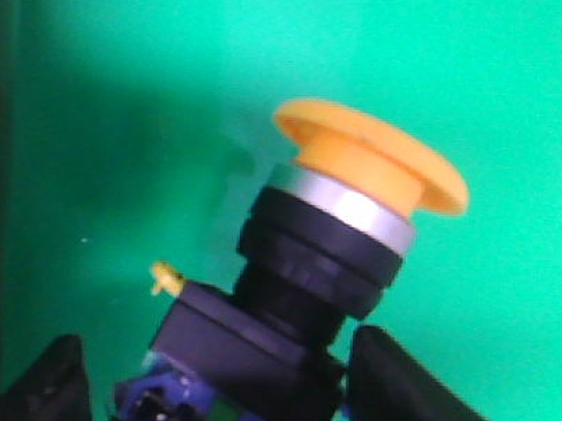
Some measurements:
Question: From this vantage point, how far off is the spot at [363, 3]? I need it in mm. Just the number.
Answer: 168

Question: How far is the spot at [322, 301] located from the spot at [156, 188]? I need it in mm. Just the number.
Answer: 62

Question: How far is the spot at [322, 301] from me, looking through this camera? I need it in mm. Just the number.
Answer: 107

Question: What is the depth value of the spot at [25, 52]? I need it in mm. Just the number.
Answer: 143

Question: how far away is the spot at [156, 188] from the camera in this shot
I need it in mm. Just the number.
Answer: 154

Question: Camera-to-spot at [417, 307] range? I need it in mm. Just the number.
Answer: 174

